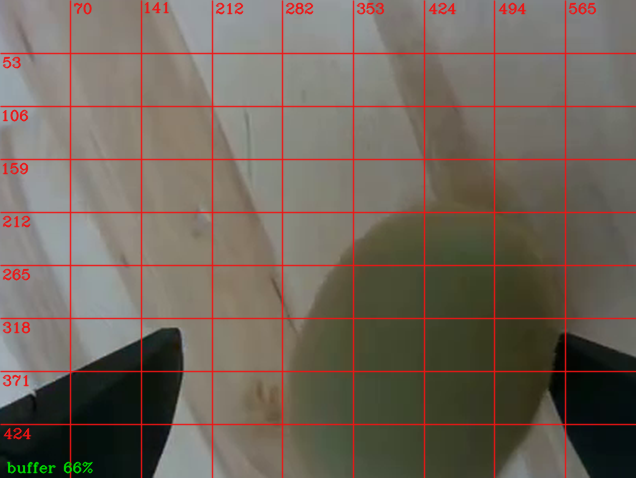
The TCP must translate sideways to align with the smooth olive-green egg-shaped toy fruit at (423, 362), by 1cm right.
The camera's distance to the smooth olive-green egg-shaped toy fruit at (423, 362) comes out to 10cm.
